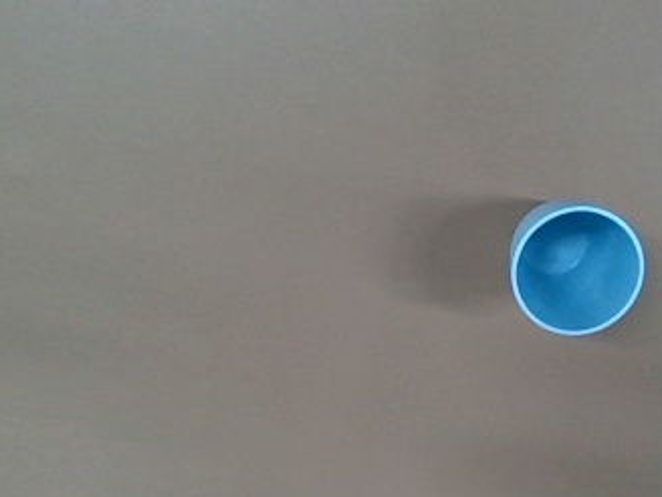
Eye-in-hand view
The vector from the surface at (334,243) to the surface at (273,17) has a length of 16 centimetres.
The distance of the surface at (471,338) from the surface at (67,267) is about 30 centimetres.
The distance between the camera and the surface at (471,338) comes out to 57 centimetres.
From the lens, the surface at (334,243) is about 57 centimetres away.
In camera coordinates, the surface at (610,7) has a depth of 52 centimetres.
The surface at (547,306) is at a depth of 50 centimetres.
